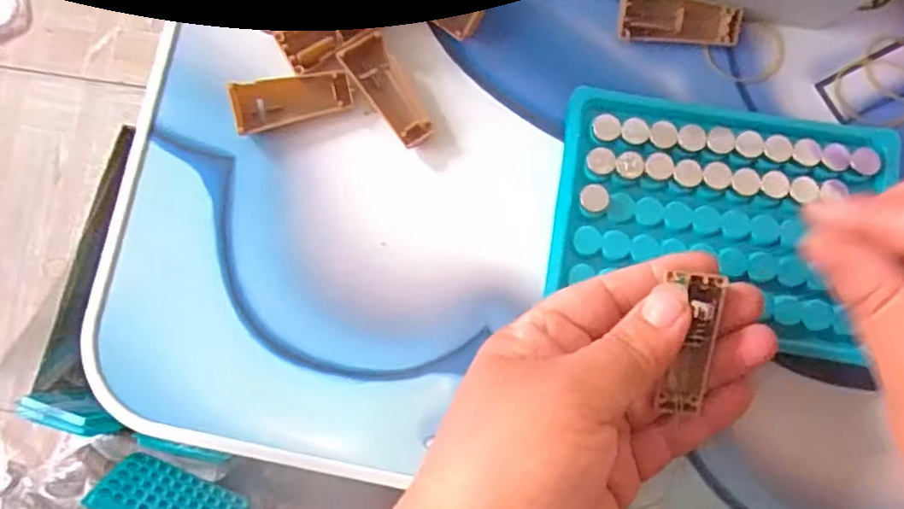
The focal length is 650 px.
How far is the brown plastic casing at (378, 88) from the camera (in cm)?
27.4
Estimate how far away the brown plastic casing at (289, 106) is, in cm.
27.5
